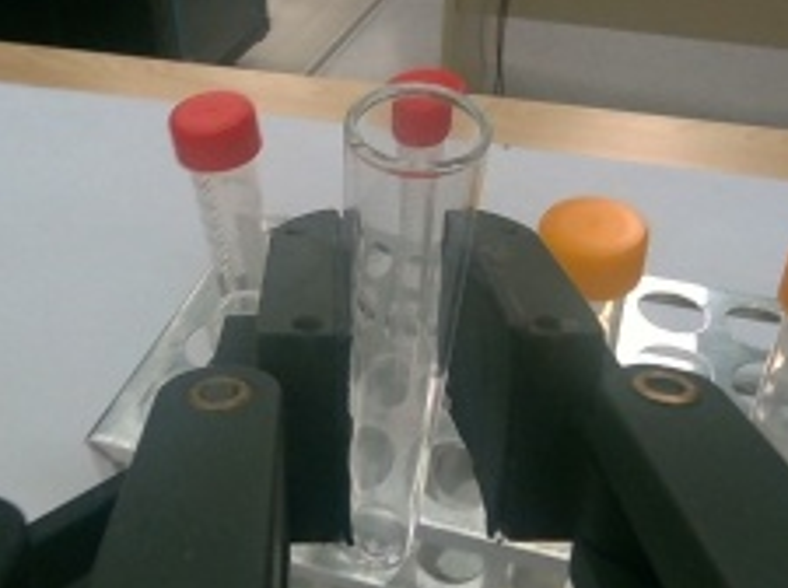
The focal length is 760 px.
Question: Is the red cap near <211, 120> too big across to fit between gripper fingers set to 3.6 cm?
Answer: No

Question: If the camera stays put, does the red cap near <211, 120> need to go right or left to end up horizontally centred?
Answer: Right

